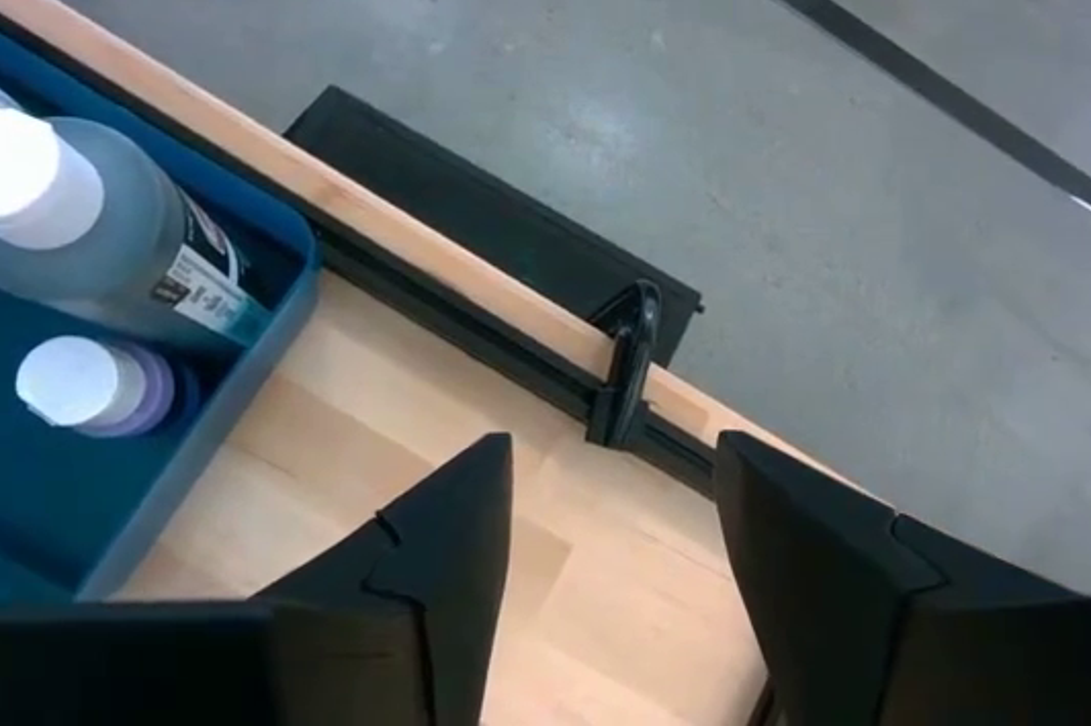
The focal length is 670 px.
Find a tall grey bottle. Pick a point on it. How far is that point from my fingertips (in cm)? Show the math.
Where the fingertips would meet: pixel (630, 466), depth ~ 10.9 cm
Tall grey bottle: pixel (80, 228), depth ~ 15.6 cm
Forward = object depth - fingertip depth = 15.6 - 10.9 = 4.7 cm
Right of the fingertips ~ -12.5 cm
Down from the fingertips ~ -4.8 cm
Distance = sqrt(forward**2 + right**2 + down**2) = sqrt(4.7**2 + (-12.5)**2 + (-4.8)**2) = 14.2 cm
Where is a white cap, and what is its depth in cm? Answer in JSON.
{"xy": [7, 176], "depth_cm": 14.2}
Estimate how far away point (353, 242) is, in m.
0.296
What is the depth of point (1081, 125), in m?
1.466
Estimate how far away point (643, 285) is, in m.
0.311
